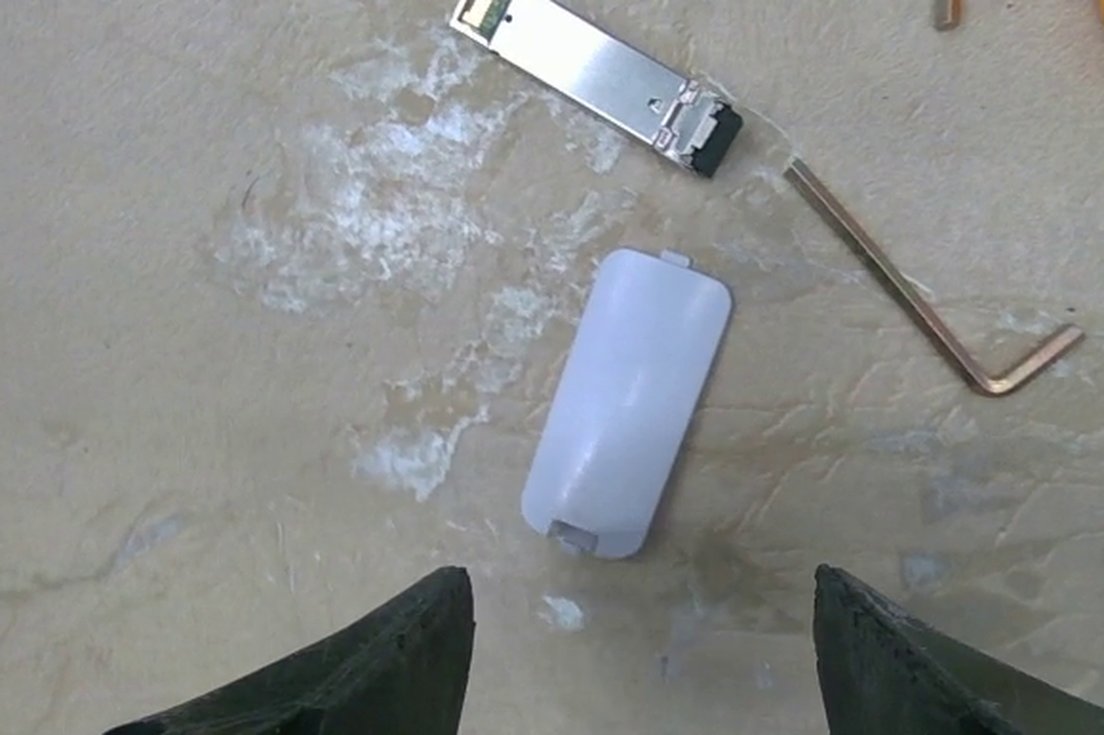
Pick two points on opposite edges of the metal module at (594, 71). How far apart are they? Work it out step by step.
Real size ≈ 1.3 cm
Edges: (576, 103), (614, 37)
Apparent size = √((614 - 576)² + (103 - 37)²) = 76 px
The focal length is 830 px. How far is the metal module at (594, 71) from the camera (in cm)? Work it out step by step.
Distance = focal length · real size / apparent size = 830 · 1.3 / 76 = 14.2 cm
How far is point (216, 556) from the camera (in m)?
0.193
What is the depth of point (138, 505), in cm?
19.3
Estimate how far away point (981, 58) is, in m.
0.150
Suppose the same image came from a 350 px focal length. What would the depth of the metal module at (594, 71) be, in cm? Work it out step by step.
Distance = focal length · real size / apparent size = 350 · 1.3 / 76 = 6.0 cm
